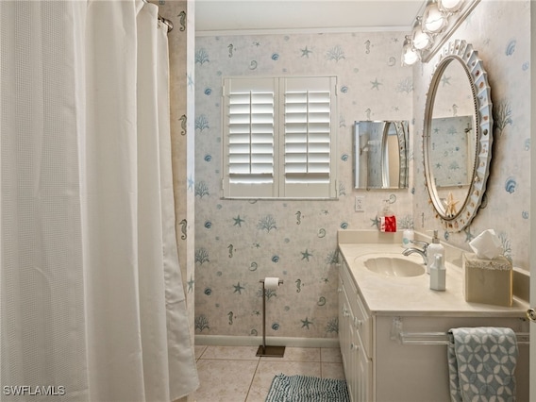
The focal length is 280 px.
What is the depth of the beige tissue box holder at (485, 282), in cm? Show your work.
Opposite edges: (499, 256), (499, 306)
True span ~ 17.5 cm
Span in the image = 306 - 256 = 50 px
Depth = focal length * true span / span in the image = 280 * 17.5 / 50 = 98.0 cm
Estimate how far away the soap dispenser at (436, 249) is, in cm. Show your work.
Opposite edges: (437, 230), (428, 273)
True span ~ 19.8 cm
Span in the image = sqrt((437 - 428)**2 + (273 - 230)**2) = 44 px
Depth = focal length * true span / span in the image = 280 * 19.8 / 44 = 126.0 cm
